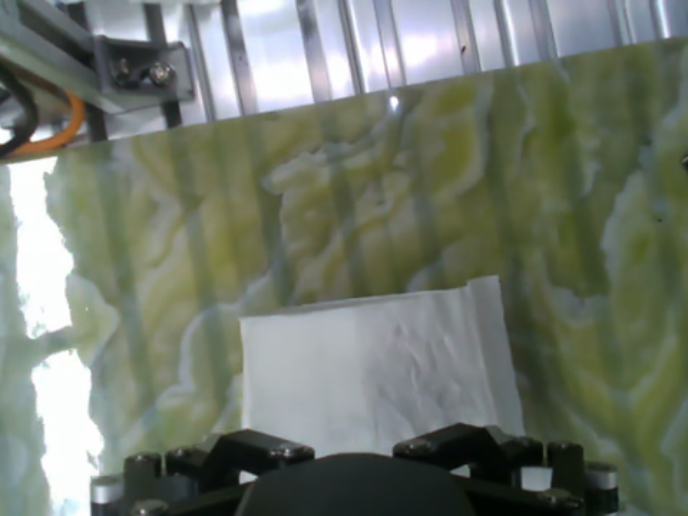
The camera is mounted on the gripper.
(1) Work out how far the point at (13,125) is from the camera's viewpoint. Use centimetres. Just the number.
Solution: 33.8
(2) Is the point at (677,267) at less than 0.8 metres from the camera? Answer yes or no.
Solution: Yes
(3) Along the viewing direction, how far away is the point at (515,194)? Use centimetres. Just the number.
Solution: 33.2
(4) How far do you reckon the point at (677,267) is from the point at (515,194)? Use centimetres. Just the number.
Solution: 9.0
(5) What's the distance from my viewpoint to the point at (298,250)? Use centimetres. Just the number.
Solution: 33.6
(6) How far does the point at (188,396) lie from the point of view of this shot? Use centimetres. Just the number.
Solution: 33.7
